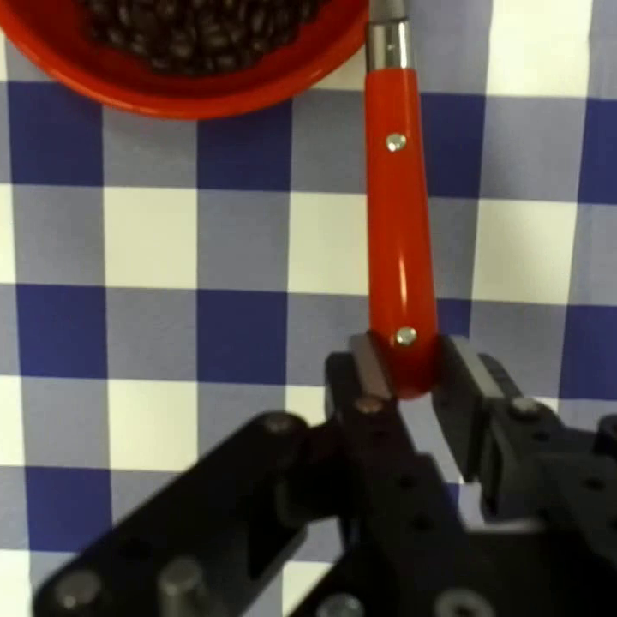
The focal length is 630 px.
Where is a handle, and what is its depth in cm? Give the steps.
Position in the image: (398, 232)
Endpoints: (368, 235), (429, 230)
Apparent size = sqrt((429 - 368)^2 + (235 - 230)^2) = 61 px
Real size ≈ 1.6 cm
Distance from the camera = focal length * real size / apparent size = 630 * 1.6 / 61 = 16.5 cm
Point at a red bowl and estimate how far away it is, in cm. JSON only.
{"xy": [90, 67], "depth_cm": 22.8}
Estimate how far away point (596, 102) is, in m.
0.261
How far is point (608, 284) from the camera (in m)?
0.273
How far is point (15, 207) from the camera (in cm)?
27.5
